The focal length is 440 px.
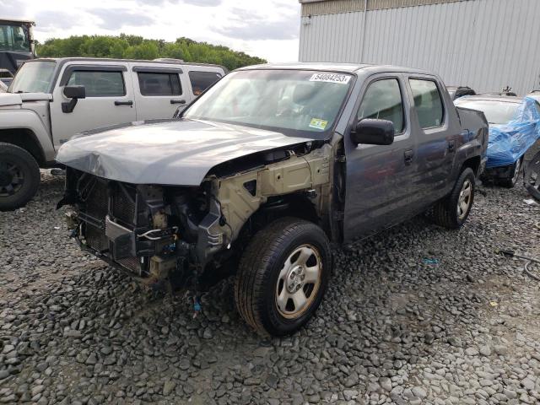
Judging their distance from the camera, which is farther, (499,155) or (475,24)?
(475,24)

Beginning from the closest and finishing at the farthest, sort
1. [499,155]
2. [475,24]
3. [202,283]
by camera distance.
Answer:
1. [202,283]
2. [499,155]
3. [475,24]

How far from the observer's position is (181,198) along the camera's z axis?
8.64 feet

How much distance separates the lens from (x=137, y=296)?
11.5ft

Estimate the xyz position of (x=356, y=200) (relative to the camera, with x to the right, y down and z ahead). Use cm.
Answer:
(69, -2, 348)

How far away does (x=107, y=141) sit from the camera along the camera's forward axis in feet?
9.64

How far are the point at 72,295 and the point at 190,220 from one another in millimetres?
1551

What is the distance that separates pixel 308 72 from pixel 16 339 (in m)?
3.01

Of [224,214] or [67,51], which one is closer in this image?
[224,214]

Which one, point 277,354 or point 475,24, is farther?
point 475,24

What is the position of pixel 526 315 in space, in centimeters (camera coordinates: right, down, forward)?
(212, 94, 360)

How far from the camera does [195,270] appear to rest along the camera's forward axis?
8.86 ft

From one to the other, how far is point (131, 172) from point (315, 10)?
21455mm

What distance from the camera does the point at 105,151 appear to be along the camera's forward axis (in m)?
2.72

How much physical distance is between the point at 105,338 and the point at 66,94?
4.29 metres

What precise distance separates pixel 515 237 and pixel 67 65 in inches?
260

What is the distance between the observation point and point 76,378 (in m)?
2.61

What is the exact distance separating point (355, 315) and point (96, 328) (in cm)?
193

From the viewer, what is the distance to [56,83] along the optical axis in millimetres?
6305

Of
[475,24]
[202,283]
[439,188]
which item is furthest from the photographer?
[475,24]

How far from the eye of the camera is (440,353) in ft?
9.98

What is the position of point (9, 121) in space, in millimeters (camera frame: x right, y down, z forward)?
(-3414, -1068, 5711)

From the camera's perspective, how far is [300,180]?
3.01 m
